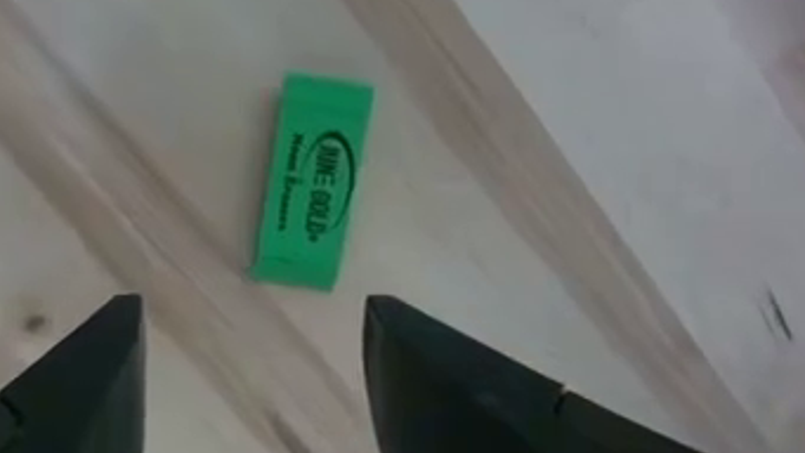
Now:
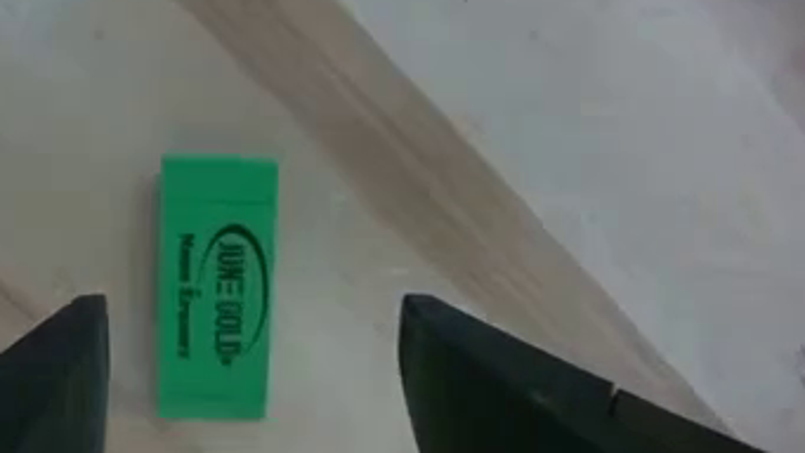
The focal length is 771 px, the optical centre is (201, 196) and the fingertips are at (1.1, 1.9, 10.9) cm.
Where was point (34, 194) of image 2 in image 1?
[182, 92]
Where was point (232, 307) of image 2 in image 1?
[323, 196]
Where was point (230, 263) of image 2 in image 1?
[327, 161]
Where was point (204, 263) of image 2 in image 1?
[307, 158]
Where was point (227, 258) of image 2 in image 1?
[325, 157]
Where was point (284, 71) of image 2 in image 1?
[383, 17]
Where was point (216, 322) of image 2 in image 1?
[309, 205]
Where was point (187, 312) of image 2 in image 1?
[289, 195]
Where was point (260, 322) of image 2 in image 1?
[343, 210]
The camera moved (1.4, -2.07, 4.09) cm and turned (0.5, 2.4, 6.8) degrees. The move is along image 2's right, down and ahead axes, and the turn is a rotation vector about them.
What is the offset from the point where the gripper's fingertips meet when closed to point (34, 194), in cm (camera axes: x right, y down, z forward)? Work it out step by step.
In image 1: (182, 92)
Lens distortion: small
Without the rotation = (182, 92) rotated by (-0.5, -2.4, -6.8) degrees = (138, 104)
Shift in x = 138 − 34 = 104 px
Pixels from centre = 138 − 201 = -63 px
Depth = (focal length × move right − pixels from centre × move ahead) / shift = (771 × 1.4 − (-63) × 4.09) / 104 = (1079.4 − (-257.67)) / 104 = 1337.07 / 104 = 12.9 cm
Right of the camera = (x − centre x) × depth / focal length = (34 − 201) × 12.9 / 771 = -2.8 cm
Down from the camera = (y − centre y) × depth / focal length = (194 − 196) × 12.9 / 771 = 0.0 cm
Offset = (right, down, depth) − fingertips = (-2.8, 0.0, 12.9) − (1.1, 1.9, 10.9) = (-3.9, -1.9, 2.0) cm
If I closed now, would that point be between the fingertips? no
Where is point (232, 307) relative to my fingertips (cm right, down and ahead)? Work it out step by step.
In image 1: (323, 196)
Lens distortion: small
Without the rotation = (323, 196) rotated by (-0.5, -2.4, -6.8) degrees = (290, 190)
Shift in y = 190 − 307 = -117 px
Pixels from centre = 190 − 196 = -6 px
Depth = (focal length × move down − pixels from centre × move ahead) / shift = (771 × (-2.07) − (-6) × 4.09) / (-117) = (-1595.97 − (-24.54)) / (-117) = -1571.43 / (-117) = 13.4 cm
Right of the camera = (x − centre x) × depth / focal length = (232 − 201) × 13.4 / 771 = 0.5 cm
Down from the camera = (y − centre y) × depth / focal length = (307 − 196) × 13.4 / 771 = 1.9 cm
Offset = (right, down, depth) − fingertips = (0.5, 1.9, 13.4) − (1.1, 1.9, 10.9) = (-0.6, 0.0, 2.5) cm
If I closed now, would that point be between the fingertips? no
